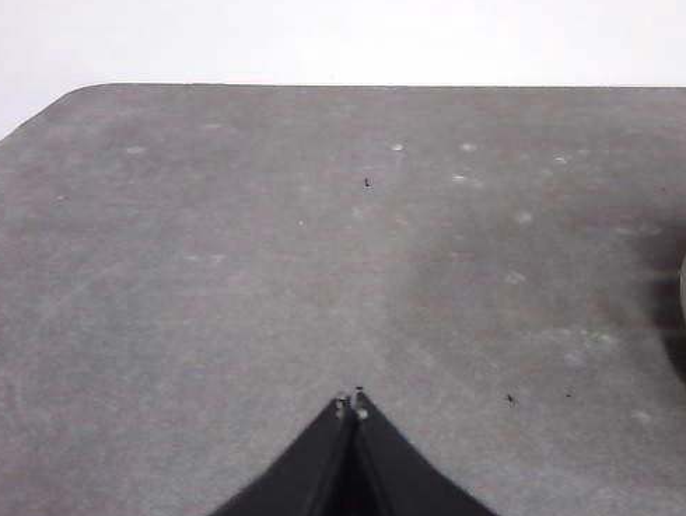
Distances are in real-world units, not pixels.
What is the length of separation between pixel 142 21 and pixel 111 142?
0.651 feet

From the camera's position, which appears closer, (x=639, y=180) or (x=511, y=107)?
(x=639, y=180)

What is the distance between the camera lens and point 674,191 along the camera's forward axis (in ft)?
1.633

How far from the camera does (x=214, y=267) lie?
410mm

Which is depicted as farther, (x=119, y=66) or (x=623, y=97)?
(x=119, y=66)

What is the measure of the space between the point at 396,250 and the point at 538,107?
34.8cm

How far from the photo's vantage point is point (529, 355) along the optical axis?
0.331 metres

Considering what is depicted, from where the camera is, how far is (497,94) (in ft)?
2.373

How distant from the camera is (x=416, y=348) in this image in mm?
337

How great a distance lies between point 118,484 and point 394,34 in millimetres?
611

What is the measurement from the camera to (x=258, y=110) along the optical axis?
0.687 m

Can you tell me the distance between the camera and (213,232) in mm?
450

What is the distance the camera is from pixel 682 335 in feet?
1.123

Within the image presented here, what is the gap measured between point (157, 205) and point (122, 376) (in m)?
0.198

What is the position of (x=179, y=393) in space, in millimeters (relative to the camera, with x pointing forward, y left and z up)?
(310, 80, -66)

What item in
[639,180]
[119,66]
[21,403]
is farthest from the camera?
[119,66]

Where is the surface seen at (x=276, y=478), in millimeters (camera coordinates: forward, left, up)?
(92, 10, -32)

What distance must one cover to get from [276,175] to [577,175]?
249mm

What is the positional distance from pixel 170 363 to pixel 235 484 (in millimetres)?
90

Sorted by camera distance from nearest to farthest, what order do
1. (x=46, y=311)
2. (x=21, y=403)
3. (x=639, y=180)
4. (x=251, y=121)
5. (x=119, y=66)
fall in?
(x=21, y=403)
(x=46, y=311)
(x=639, y=180)
(x=251, y=121)
(x=119, y=66)

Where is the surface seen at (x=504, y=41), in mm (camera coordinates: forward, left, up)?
(741, -185, 248)

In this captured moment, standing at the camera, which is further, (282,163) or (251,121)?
(251,121)

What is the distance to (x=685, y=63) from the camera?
2.447 ft
